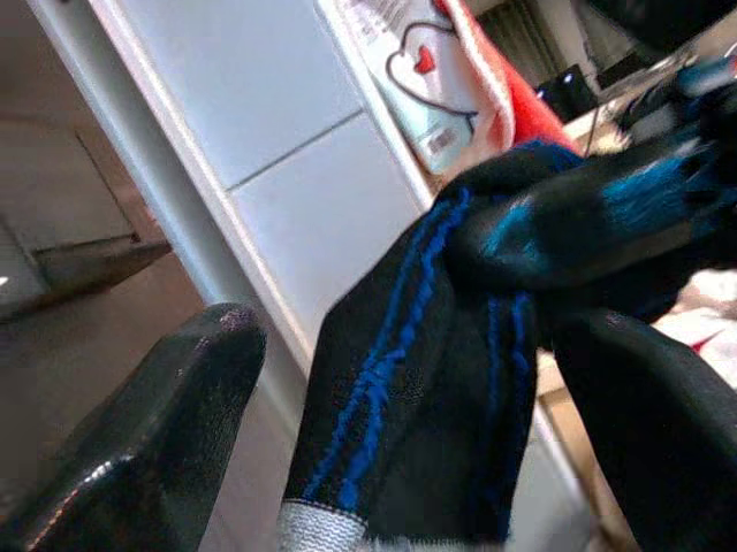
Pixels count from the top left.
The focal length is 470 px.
Operator: Where along the depth axis is pixel [662, 160], counting from the camera? Give it in cm. Just the number.
Robot: 10.7
Operator: Estimate depth: pixel [257, 280]. Give it in cm. Just the number.
Robot: 36.8
Operator: Give the depth of the cloth at pixel [439, 345] relative to the camera. Give it in cm. Just the number.
Robot: 9.1
Operator: Is pixel [703, 524] less than 3.7 centimetres away from where the picture was taken? Return a boolean.
Robot: False
